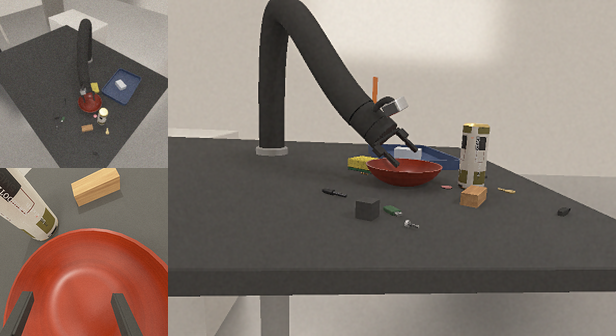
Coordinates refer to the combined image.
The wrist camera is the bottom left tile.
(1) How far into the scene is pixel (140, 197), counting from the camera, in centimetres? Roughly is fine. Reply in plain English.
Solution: The camera sees pixel (140, 197) at a depth of 17 centimetres.
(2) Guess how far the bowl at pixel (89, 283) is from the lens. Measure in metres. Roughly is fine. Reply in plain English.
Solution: From the lens, the bowl at pixel (89, 283) is about 0.14 metres away.
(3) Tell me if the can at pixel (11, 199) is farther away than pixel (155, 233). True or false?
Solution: false
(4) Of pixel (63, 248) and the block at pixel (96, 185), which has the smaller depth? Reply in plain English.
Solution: For pixel (63, 248) versus the block at pixel (96, 185), closer to the camera is pixel (63, 248).
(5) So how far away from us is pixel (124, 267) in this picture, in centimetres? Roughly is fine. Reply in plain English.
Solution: Pixel (124, 267) is at a depth of 13 centimetres.
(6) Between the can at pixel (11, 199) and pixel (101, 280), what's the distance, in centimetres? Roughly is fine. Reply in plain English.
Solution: distance from the can at pixel (11, 199) to pixel (101, 280) is roughly 13 centimetres
